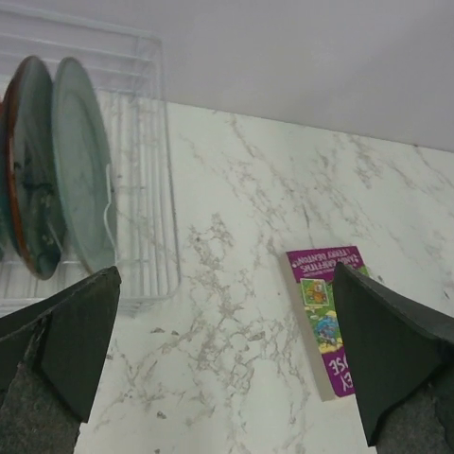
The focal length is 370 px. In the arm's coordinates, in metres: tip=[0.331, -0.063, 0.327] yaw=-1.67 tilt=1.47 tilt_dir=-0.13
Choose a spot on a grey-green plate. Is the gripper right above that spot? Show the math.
Grey-green plate: pixel (81, 150)
Spot straight below the gripper: (140, 398)
Offset right in the image ≈ -0.099 m
Offset up in the image ≈ 0.192 m
Image right, in the arm's axes = (cos(yaw), sin(yaw)) = (cos(-1.67), sin(-1.67)) = (-0.099, -0.995)
Image up, in the arm's axes = (-sin(yaw), cos(yaw)) = (0.995, -0.099)
Move = offset right × image right + offset up × image up = -0.099 × (-0.099, -0.995) + 0.192 × (0.995, -0.099) = (0.201, 0.079) m
Goal = tip + move = (0.331, -0.063) + (0.201, 0.079) = (0.532, 0.016) m
Distance to move = √(0.201² + 0.079²) = 0.216 m
Lined up (within 0.02 m)? 0.216 ≥ 0.02, so no
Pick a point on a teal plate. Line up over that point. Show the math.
Teal plate: pixel (30, 141)
Spot straight below the gripper: (140, 398)
Offset right in the image ≈ -0.137 m
Offset up in the image ≈ 0.175 m
Image right, in the arm's axes = (cos(yaw), sin(yaw)) = (cos(-1.67), sin(-1.67)) = (-0.099, -0.995)
Image up, in the arm's axes = (-sin(yaw), cos(yaw)) = (0.995, -0.099)
Move = offset right × image right + offset up × image up = -0.137 × (-0.099, -0.995) + 0.175 × (0.995, -0.099) = (0.188, 0.119) m
Goal = tip + move = (0.331, -0.063) + (0.188, 0.119) = (0.519, 0.056) m
Distance to move = √(0.188² + 0.119²) = 0.222 m
Lined up already (within 0.02 m)? 0.222 ≥ 0.02, so no
